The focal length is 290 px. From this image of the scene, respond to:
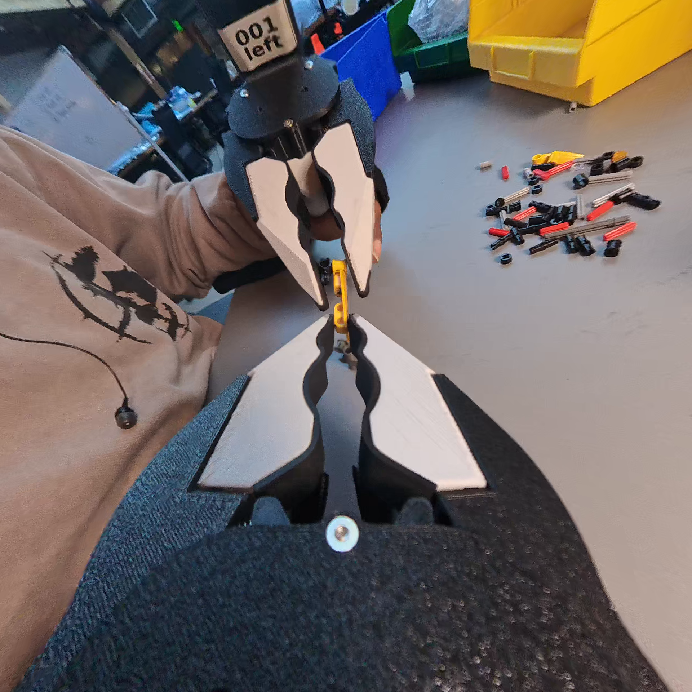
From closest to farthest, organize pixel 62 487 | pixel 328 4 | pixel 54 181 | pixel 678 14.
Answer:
pixel 62 487
pixel 678 14
pixel 54 181
pixel 328 4

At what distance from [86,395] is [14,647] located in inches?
5.67

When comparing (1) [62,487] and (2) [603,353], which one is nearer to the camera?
(2) [603,353]

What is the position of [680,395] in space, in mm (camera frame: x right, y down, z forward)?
(144, 21, 125)

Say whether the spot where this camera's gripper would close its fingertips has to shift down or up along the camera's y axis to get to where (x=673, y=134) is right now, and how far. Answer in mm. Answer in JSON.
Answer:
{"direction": "up", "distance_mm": 133}

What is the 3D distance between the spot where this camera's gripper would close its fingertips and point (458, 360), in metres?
0.082

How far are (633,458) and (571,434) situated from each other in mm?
21

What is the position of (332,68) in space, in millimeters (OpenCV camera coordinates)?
(-8, -167, 175)

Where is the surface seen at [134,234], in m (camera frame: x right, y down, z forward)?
(-0.249, -0.132, 0.343)

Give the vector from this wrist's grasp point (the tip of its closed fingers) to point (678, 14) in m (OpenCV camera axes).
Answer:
(0.247, -0.232, 0.063)

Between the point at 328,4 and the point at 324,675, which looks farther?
the point at 328,4

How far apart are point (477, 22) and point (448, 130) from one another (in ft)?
0.372

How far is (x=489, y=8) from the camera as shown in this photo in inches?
13.19

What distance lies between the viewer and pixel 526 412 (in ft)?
0.493

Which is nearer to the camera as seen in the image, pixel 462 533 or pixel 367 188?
pixel 462 533

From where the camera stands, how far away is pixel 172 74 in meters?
4.699

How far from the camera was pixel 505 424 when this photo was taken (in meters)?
0.152

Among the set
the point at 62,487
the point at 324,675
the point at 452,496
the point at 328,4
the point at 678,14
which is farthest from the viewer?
the point at 328,4

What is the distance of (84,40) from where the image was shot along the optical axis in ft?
14.811

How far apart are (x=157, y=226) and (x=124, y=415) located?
24.1 centimetres

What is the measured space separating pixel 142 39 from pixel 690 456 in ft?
24.740

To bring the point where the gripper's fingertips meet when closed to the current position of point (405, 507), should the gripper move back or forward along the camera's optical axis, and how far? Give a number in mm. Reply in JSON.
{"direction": "back", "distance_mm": 94}

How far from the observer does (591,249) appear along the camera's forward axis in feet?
0.584

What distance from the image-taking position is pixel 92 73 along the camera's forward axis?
4.592 meters

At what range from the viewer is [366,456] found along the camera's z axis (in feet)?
0.244

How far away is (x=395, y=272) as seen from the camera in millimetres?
263

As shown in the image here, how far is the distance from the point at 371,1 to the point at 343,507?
2783mm
